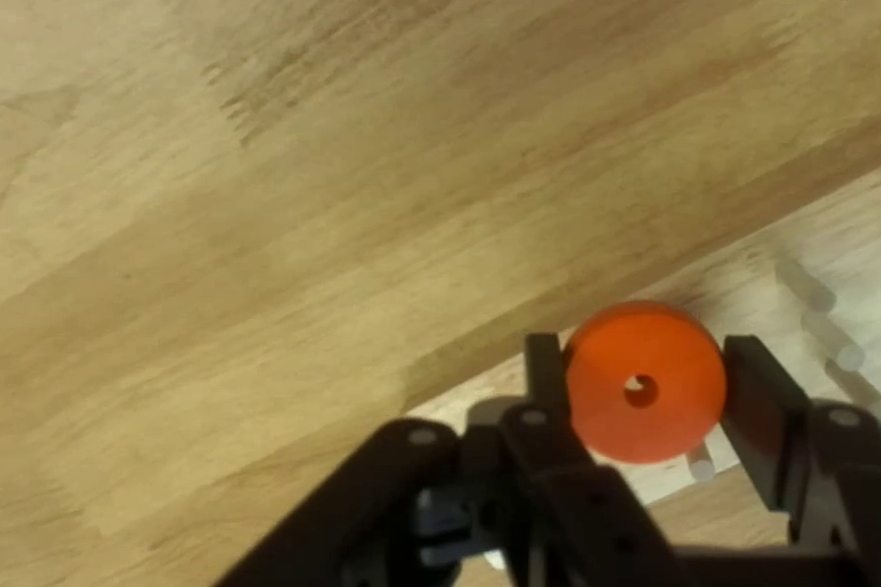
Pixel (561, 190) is 0 centimetres above the table.
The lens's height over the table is 19 centimetres.
